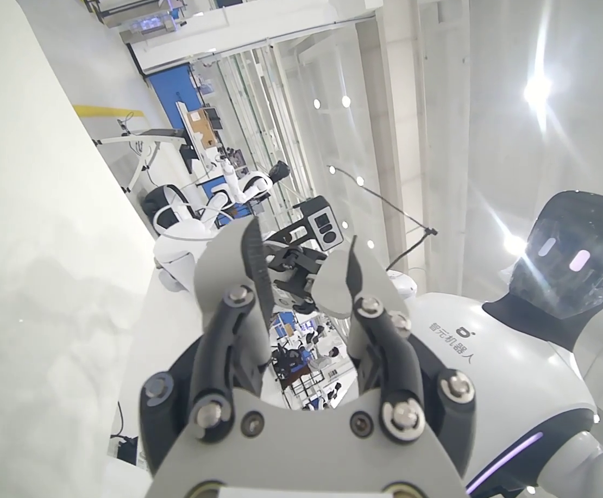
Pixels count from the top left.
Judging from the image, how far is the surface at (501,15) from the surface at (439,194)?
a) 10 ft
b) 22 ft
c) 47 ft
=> a) 10 ft
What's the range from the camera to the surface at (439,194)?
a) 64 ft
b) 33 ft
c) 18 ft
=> c) 18 ft
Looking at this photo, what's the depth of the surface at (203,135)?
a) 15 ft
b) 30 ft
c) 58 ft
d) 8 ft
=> d) 8 ft
